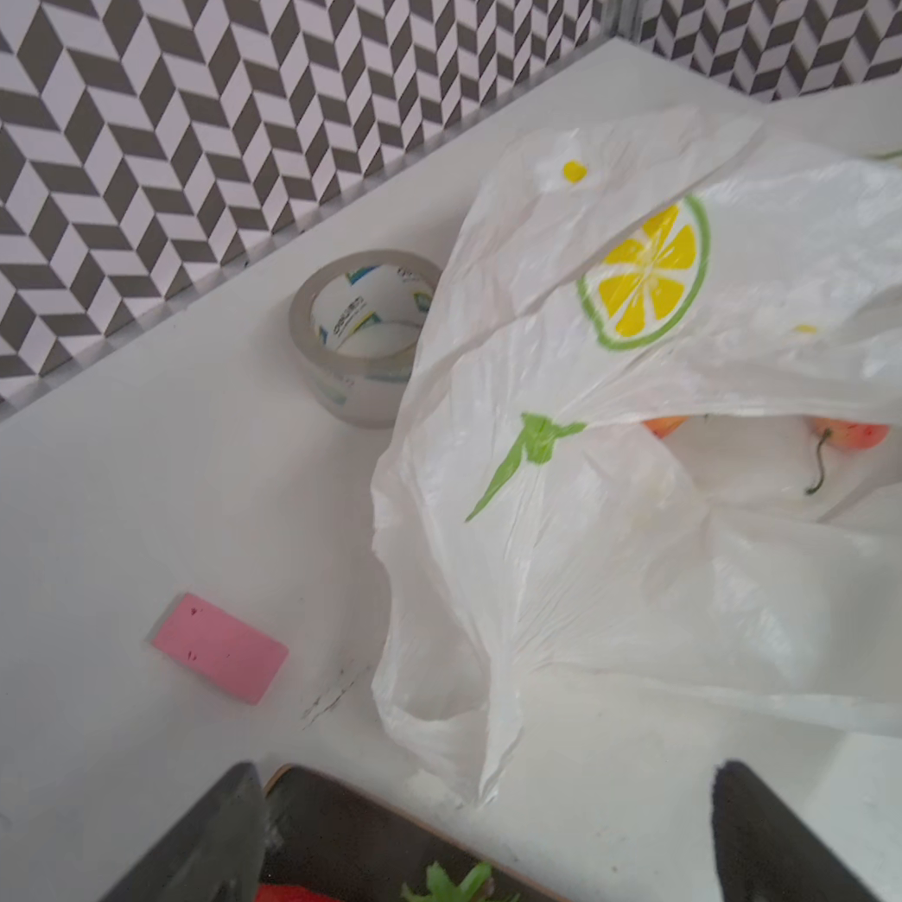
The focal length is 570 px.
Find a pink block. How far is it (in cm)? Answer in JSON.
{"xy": [239, 657], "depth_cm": 28.7}
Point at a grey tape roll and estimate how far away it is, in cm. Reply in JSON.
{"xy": [360, 305], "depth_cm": 39.5}
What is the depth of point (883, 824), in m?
0.258
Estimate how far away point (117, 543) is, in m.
0.332
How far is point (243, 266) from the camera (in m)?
0.459
